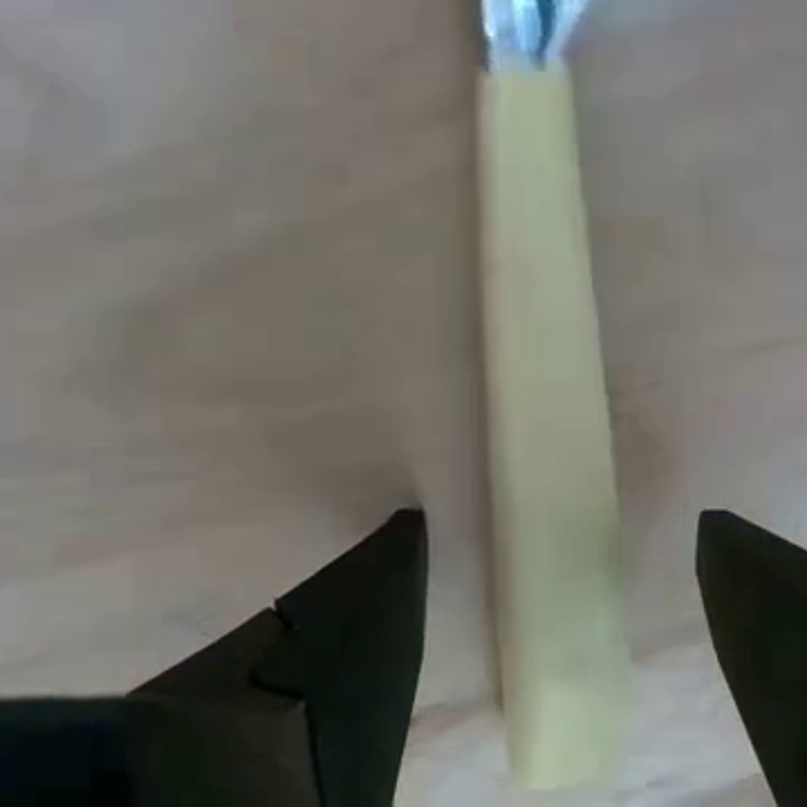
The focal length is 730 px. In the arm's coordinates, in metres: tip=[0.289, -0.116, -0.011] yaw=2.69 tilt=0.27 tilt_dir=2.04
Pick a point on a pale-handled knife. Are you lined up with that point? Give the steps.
Pale-handled knife: pixel (550, 516)
Going straight down, the gripper lands at: (557, 537)
Error right in the picture ≈ -0.002 m
Error up in the picture ≈ 0.007 m
Picture right, in the arm's axes = (cos(yaw), sin(yaw)) = (cos(2.69), sin(2.69)) = (-0.900, 0.436)
Picture up, in the arm's axes = (-sin(yaw), cos(yaw)) = (-0.436, -0.900)
Move = error right * picture right + error up * picture up = -0.002 * (-0.900, 0.436) + 0.007 * (-0.436, -0.900) = (-0.001, -0.007) m
Target = tip + move = (0.289, -0.116) + (-0.001, -0.007) = (0.288, -0.123) m
Length of the move = sqrt((-0.001)^2 + (-0.007)^2) = 0.007 m
Lined up (within 0.02 m)? 0.007 < 0.02, so yes
